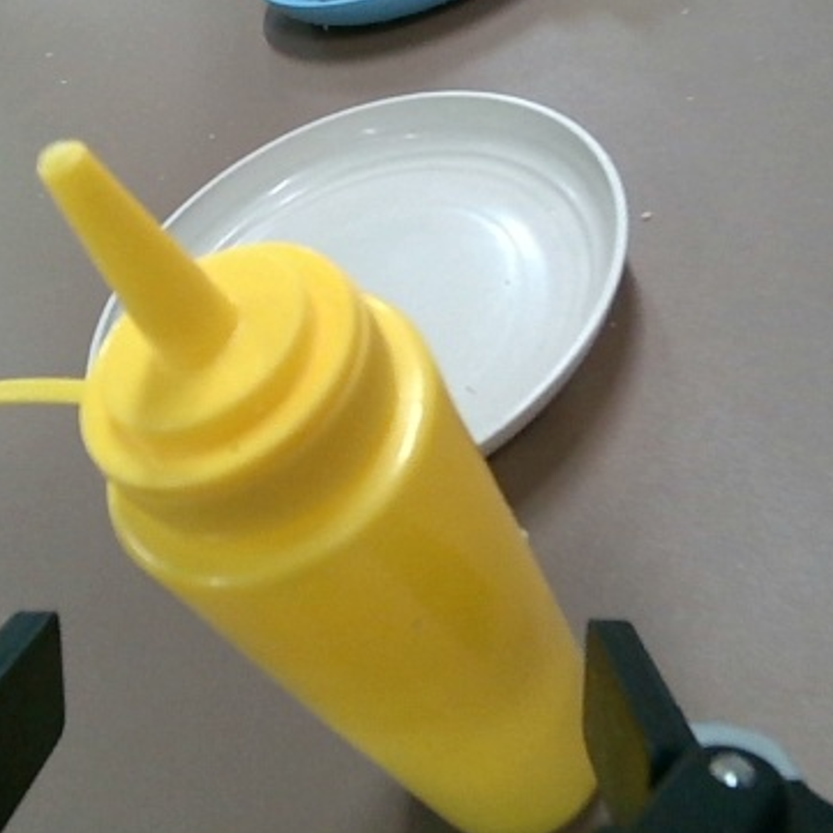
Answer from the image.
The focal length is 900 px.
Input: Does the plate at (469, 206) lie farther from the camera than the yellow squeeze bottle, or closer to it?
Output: farther
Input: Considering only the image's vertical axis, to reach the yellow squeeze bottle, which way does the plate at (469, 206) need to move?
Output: down
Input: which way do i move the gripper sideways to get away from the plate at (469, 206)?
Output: left
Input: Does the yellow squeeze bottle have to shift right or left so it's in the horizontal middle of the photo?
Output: right
